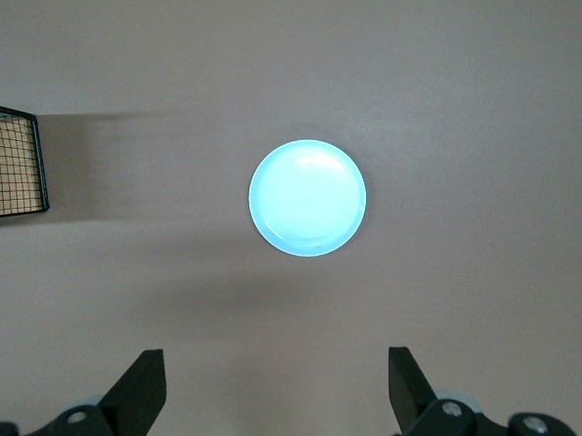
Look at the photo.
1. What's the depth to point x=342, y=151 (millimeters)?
approximately 600 mm
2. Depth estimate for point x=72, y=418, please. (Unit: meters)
approximately 0.104 m
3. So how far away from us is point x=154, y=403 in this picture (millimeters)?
approximately 140 mm
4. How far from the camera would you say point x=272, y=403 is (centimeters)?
approximately 66.1 cm
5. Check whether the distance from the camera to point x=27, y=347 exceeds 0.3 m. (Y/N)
Y
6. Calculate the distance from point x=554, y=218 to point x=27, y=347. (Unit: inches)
approximately 36.1 in
